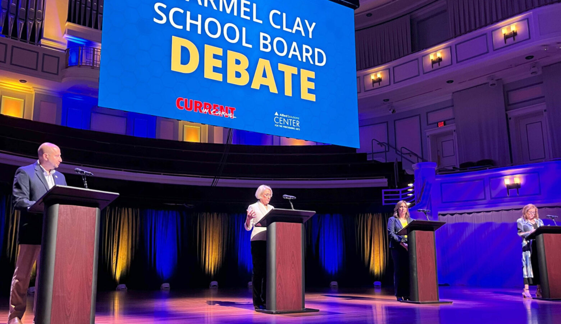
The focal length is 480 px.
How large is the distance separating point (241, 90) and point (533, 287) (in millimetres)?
5906

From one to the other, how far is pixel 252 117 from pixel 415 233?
200 cm

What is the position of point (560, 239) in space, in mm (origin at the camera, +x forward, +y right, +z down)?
(5480, 3179, 881)

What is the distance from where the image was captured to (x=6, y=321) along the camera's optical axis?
347 centimetres

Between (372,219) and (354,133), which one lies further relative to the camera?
(372,219)

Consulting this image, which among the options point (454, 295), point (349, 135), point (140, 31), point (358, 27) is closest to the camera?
point (140, 31)

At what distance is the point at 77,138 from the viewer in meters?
9.05

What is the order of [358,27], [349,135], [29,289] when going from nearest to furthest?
[349,135] → [29,289] → [358,27]

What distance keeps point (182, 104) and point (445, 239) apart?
7.19 meters

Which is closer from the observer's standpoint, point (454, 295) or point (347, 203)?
point (454, 295)

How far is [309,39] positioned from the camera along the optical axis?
17.2ft

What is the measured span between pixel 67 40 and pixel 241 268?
6812 millimetres

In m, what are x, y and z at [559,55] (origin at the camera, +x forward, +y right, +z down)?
(10.40, 6.02, -2.30)

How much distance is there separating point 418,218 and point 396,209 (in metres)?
4.54

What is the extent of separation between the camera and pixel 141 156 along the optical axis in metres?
9.82

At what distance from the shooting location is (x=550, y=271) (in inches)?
209

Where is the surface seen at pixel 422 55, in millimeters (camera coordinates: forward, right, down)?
(11852, 3497, -2622)

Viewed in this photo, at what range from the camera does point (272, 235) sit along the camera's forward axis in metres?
3.96

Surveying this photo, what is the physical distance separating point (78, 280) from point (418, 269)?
3.28 meters

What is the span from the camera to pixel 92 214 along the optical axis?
2.73 metres

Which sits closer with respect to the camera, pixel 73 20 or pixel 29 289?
pixel 29 289

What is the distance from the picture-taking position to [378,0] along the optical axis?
1294cm

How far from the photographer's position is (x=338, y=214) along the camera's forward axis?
11.2 meters
